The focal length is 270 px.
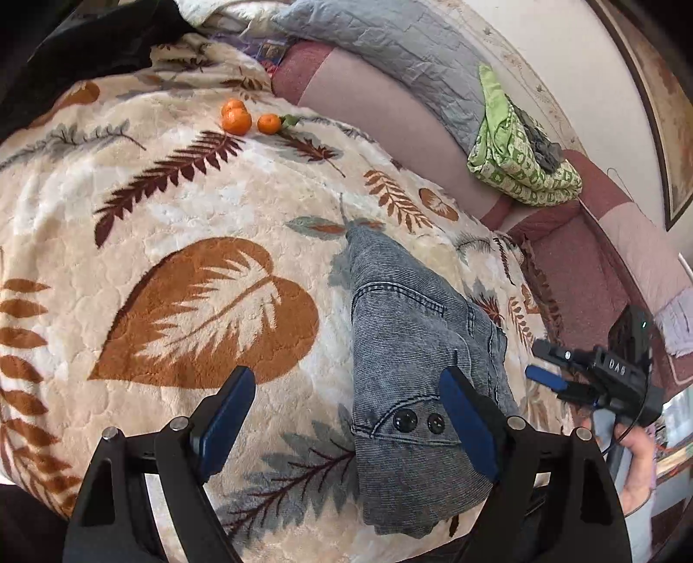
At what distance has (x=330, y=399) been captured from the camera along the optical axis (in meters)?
0.168

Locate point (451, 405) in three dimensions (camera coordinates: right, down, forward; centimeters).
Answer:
(4.4, 4.4, 9.8)

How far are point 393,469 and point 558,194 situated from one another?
0.924 m

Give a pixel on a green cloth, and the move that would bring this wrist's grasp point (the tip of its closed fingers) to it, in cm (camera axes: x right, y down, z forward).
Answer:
(515, 160), offset (41.3, -36.9, 35.4)

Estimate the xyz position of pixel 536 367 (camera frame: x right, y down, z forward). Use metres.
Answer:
(0.222, 0.082, 0.242)

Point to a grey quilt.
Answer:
[390,47]

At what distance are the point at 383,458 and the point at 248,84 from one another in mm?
611

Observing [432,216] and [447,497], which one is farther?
[432,216]

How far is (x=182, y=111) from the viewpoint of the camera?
0.225 meters

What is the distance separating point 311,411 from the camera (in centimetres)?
15.6

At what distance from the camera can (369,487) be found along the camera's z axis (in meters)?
0.123

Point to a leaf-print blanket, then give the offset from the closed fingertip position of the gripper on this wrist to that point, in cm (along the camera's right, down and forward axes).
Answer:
(182, 242), offset (-11.8, -7.5, 3.3)

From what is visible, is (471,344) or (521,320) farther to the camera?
(521,320)

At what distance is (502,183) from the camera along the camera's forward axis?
0.576m

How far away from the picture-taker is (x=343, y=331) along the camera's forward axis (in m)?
0.208

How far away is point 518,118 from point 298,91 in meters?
0.607

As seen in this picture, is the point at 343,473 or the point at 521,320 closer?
the point at 343,473

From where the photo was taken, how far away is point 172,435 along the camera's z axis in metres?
0.061

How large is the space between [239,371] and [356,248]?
15.8 centimetres

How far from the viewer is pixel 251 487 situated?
0.362 ft
